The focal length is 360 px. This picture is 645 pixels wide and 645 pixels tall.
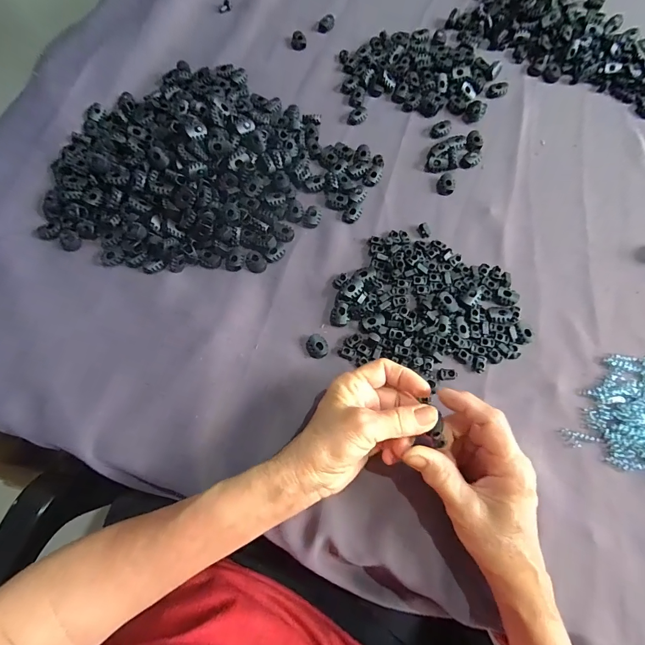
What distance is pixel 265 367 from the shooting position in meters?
0.322

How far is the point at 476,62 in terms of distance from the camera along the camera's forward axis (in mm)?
445

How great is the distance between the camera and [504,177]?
401mm

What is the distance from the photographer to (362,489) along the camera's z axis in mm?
292

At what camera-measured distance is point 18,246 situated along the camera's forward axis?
35.9 centimetres

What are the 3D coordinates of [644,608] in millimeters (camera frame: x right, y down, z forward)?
(241, 214, 270)

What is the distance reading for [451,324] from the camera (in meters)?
0.337

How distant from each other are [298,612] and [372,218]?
373mm

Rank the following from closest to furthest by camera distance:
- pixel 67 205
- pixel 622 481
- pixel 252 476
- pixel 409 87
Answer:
pixel 252 476
pixel 622 481
pixel 67 205
pixel 409 87

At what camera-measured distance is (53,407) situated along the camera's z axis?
0.314 meters

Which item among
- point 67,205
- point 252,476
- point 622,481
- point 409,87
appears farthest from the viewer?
point 409,87

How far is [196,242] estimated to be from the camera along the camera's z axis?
359 mm

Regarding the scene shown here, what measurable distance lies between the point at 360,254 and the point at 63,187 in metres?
0.305

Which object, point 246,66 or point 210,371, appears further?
point 246,66

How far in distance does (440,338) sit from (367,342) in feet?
0.216

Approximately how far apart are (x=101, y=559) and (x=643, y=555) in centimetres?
39.6

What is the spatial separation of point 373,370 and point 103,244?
28.8 cm

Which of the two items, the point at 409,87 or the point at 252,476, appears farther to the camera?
the point at 409,87

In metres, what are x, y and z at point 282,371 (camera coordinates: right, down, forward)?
(-0.036, 0.044, 0.324)

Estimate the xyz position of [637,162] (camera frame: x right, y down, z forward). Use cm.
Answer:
(35.7, -18.1, 41.1)

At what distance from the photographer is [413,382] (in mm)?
280

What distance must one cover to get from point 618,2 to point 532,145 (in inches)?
11.86

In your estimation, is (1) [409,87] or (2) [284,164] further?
(1) [409,87]
